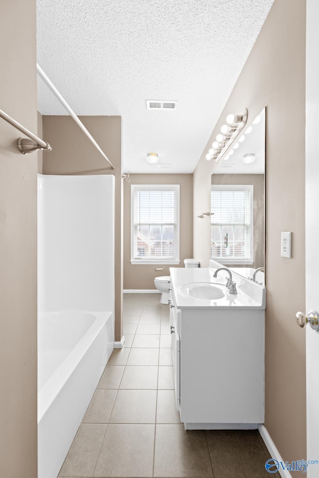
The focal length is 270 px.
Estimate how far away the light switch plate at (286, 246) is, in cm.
129.9
